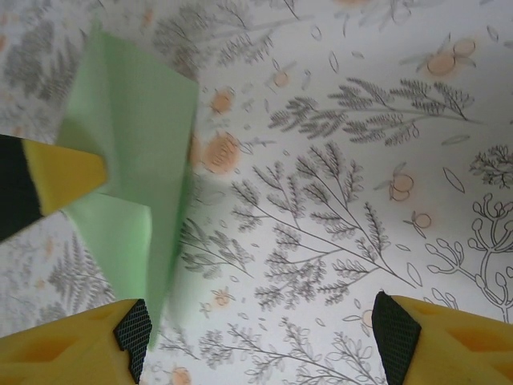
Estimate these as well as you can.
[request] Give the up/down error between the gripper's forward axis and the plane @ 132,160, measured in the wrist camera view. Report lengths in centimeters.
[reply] up by 1.1cm
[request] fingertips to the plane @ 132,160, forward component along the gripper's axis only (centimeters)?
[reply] 10.6cm
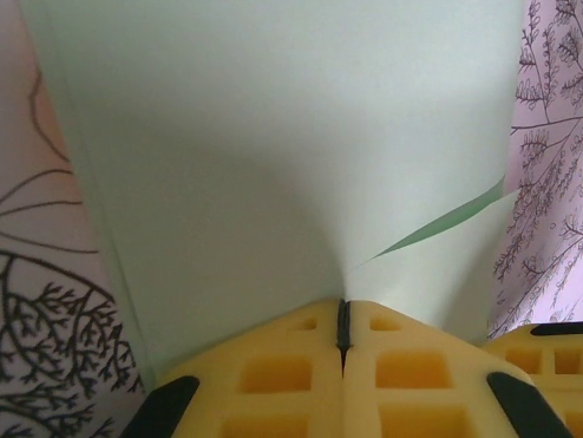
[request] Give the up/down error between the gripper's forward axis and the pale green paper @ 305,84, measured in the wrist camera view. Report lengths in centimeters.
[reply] up by 5.1cm
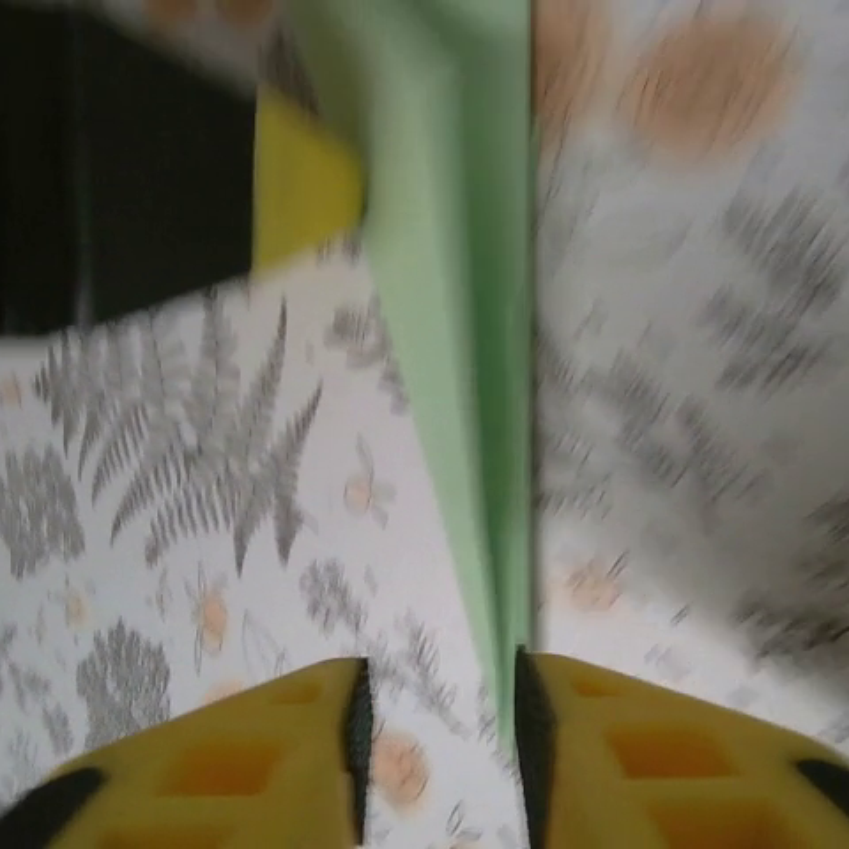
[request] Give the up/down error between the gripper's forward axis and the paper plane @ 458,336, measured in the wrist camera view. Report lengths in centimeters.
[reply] up by 2.3cm
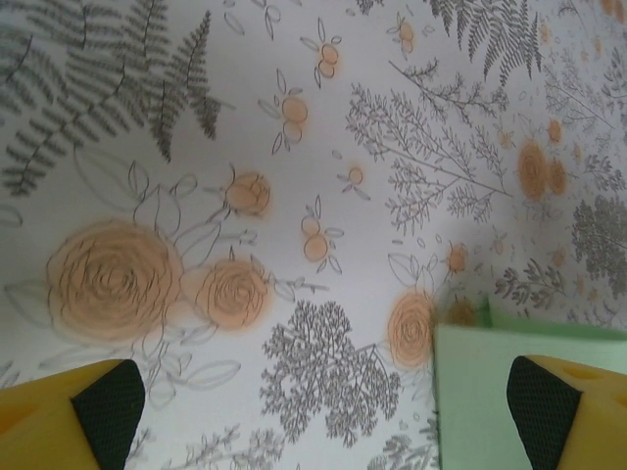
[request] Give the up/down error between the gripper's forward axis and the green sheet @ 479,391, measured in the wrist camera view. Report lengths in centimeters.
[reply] down by 8.2cm
